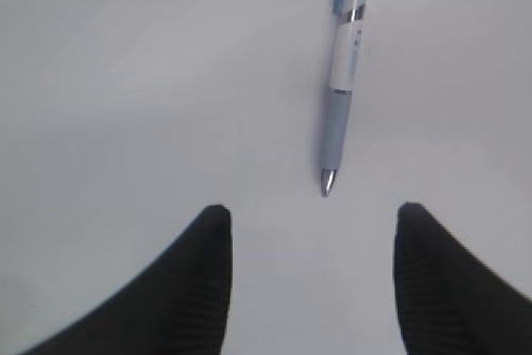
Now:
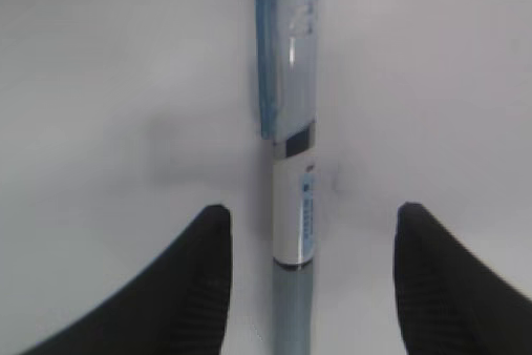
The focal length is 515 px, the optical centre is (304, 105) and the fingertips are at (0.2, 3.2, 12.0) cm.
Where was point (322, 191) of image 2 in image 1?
[363, 52]
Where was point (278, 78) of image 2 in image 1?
out of view
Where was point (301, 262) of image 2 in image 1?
[345, 89]
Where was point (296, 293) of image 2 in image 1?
[339, 109]
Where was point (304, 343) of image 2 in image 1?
[339, 143]
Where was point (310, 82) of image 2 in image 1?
out of view
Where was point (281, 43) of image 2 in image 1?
out of view
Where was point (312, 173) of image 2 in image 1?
[360, 35]
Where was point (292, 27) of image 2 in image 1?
out of view
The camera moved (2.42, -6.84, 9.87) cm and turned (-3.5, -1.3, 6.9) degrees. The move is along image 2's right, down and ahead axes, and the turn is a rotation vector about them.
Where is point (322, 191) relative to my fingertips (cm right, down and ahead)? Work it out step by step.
Match in image 1: (363, 52)
Lens distortion: small
Corrected for the turn = (363, 52) rotated by (3.5, 1.3, -6.9) degrees = (367, 12)
Parallax in y = 12 - 191 = -179 px
Pixels from centre = 12 - 105 = -93 px
Depth = (focal length * move down - pixels from centre * move ahead) / parallax = (515 * (-6.84) - (-93) * 9.87) / (-179) = (-3522.6 - (-917.91)) / (-179) = -2604.69 / (-179) = 14.6 cm
Right of the camera = (x - centre x) * depth / focal length = (322 - 304) * 14.6 / 515 = 0.5 cm
Down from the camera = (y - centre y) * depth / focal length = (191 - 105) * 14.6 / 515 = 2.4 cm
From the fingertips = (right, down, depth) - fingertips = (0.5, 2.4, 14.6) - (0.2, 3.2, 12.0) = (0.3, -0.8, 2.6) cm
If I closed now, would that point be between the fingertips? no
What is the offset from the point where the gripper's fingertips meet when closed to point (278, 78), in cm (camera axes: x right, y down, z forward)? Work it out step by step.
Match in image 1: out of view, so can't triangulate
Depth by eye ~ 13.0 cm
Right of the camera = (x - centre x) * depth / focal length = (278 - 304) * 13.0 / 515 = -0.7 cm
Down from the camera = (y - centre y) * depth / focal length = (78 - 105) * 13.0 / 515 = -0.7 cm
From the fingertips = (right, down, depth) - fingertips = (-0.7, -0.7, 13.0) - (0.2, 3.2, 12.0) = (-0.9, -3.9, 1.0) cm
If I closed now, would that point be between the fingertips? no
